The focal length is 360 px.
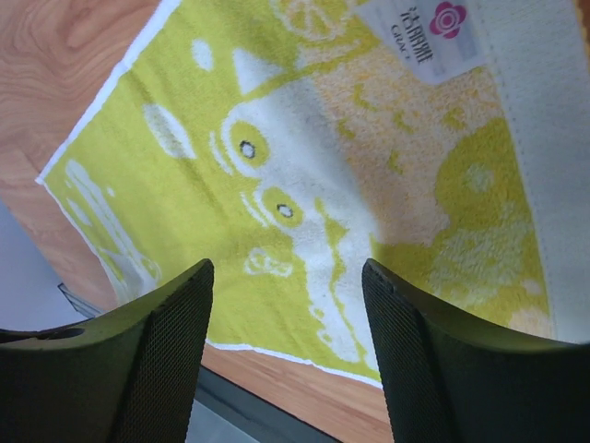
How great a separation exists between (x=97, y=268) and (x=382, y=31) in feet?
1.625

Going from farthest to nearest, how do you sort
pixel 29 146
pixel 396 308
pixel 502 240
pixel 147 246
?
1. pixel 29 146
2. pixel 147 246
3. pixel 502 240
4. pixel 396 308

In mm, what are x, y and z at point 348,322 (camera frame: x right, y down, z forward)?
(33, 59, 204)

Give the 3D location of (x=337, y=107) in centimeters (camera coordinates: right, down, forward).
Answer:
(1.8, -4.3, 13.5)

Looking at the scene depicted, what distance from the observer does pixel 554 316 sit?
0.422ft

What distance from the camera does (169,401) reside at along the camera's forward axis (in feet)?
0.310

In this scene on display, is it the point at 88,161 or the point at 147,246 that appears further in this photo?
the point at 147,246

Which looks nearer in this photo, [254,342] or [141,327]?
[141,327]

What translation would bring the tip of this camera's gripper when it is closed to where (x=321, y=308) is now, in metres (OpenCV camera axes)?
(0.019, 0.033, 0.066)

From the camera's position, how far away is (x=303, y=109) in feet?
0.472

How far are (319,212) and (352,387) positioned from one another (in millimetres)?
146

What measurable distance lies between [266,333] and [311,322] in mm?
65

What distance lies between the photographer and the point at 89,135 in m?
0.273

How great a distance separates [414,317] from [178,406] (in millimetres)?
71

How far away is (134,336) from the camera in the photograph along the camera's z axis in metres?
0.074

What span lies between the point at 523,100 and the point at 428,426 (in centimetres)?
8.9

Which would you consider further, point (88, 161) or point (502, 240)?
point (88, 161)

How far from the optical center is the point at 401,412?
0.099m

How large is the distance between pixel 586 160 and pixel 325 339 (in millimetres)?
173

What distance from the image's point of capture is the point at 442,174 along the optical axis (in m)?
0.125

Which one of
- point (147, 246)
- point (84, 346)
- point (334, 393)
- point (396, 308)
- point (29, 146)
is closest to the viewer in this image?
point (84, 346)

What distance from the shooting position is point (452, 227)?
13.4cm

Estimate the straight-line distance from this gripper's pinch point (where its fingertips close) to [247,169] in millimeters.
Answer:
63

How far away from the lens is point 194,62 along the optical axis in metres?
0.166

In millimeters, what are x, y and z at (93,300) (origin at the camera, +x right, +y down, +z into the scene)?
(-356, 145, 638)

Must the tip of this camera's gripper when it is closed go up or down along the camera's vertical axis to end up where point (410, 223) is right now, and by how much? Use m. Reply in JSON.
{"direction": "up", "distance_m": 0.019}

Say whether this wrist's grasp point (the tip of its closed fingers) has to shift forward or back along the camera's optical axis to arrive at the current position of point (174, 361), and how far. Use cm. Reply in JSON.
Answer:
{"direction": "back", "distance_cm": 5.1}
